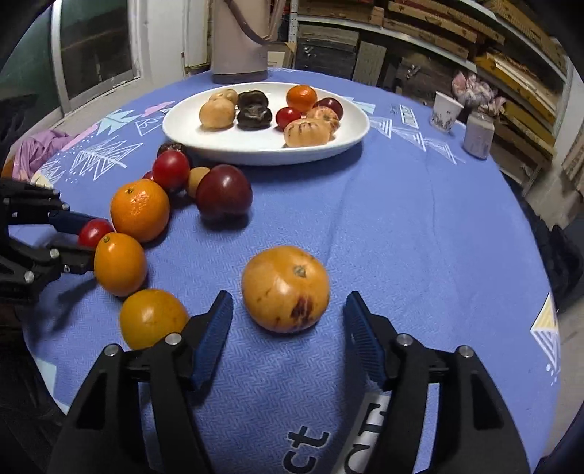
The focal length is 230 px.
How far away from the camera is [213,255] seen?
5.56 inches

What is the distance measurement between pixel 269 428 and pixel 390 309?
0.097m

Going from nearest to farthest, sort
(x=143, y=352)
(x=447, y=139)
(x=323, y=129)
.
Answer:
(x=143, y=352), (x=323, y=129), (x=447, y=139)

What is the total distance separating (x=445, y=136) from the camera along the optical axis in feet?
1.162

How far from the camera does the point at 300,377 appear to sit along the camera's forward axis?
0.318 ft

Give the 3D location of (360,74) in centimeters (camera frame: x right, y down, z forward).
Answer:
(45.3, -103.8, 107.1)

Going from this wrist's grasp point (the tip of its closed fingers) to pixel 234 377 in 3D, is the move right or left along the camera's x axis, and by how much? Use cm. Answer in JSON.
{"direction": "left", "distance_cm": 2.8}

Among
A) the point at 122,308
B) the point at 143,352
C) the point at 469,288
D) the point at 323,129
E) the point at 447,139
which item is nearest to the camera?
the point at 143,352

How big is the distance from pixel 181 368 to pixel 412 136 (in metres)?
0.416

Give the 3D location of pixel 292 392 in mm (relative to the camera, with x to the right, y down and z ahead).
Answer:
(2, 75, 92)

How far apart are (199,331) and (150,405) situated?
6.0cm

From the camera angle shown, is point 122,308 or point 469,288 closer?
point 122,308

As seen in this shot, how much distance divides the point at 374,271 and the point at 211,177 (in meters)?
0.124

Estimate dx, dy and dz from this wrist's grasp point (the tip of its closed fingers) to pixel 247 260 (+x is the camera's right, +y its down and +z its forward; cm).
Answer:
(-2.7, -2.4, 1.2)

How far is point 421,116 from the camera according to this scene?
1.379ft

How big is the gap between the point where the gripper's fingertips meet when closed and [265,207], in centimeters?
7.8

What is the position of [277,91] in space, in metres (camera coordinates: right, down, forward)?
(-0.019, -0.252, 0.318)

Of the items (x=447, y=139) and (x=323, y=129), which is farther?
(x=447, y=139)

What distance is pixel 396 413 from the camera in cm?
4.2

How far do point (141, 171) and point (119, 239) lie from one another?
0.450ft

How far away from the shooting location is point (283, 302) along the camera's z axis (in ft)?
0.302

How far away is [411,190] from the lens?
20.5 cm

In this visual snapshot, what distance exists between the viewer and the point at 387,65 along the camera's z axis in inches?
40.96

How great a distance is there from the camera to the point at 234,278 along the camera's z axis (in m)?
0.132

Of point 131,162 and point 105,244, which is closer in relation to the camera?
point 105,244

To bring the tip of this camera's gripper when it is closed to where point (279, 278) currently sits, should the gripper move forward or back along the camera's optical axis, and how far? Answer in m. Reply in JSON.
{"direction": "back", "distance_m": 0.033}

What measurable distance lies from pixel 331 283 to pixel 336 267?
13 millimetres
